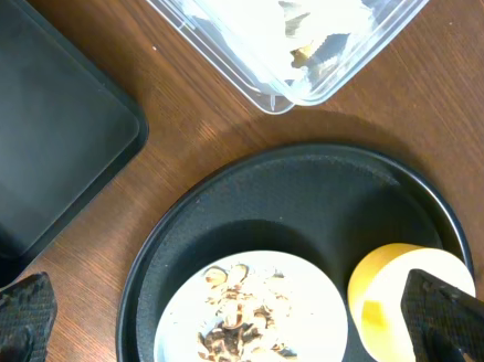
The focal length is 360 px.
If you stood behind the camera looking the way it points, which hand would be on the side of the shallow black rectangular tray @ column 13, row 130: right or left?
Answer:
left
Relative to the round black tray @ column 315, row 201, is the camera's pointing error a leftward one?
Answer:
yes
